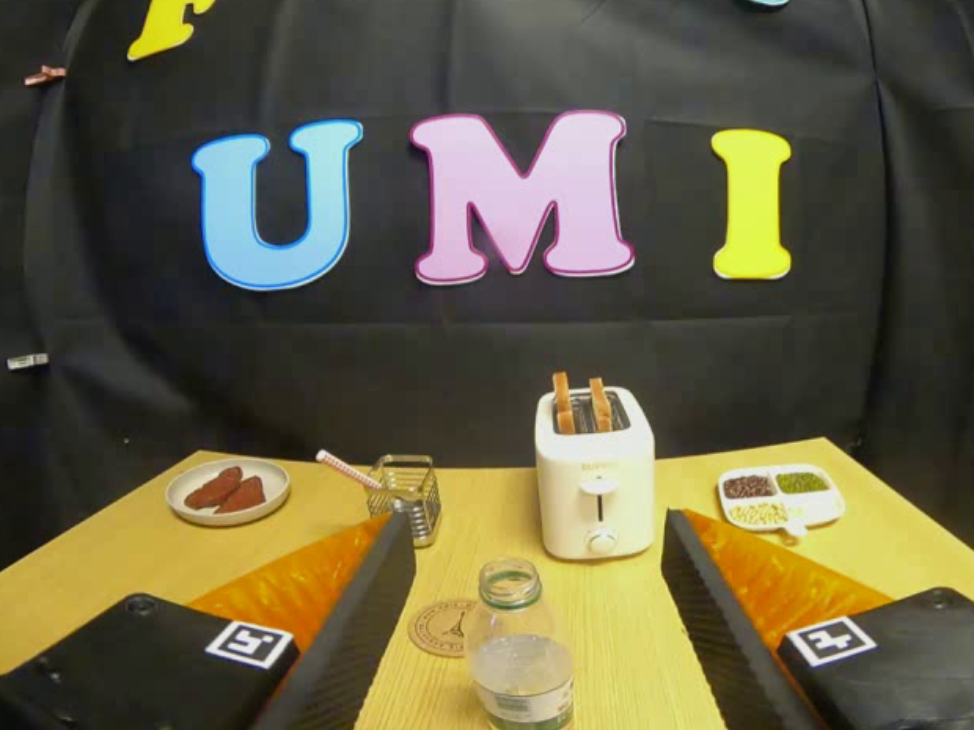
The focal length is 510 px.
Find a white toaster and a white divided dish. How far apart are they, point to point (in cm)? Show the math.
White toaster: at (597, 465), depth: about 48.1 cm
White divided dish: at (814, 507), depth: about 53.1 cm
Offset across the image: about 30.2 cm
Depth offset = 53.1 - 48.1 = 5.0 cm
Total distance = sqrt(offset across the image^2 + depth offset^2) = sqrt(30.2^2 + 5.0^2) = 30.6 cm
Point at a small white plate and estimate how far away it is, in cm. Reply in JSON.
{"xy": [269, 473], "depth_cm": 70.5}
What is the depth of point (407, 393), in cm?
83.5
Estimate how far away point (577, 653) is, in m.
0.352
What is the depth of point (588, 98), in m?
0.804
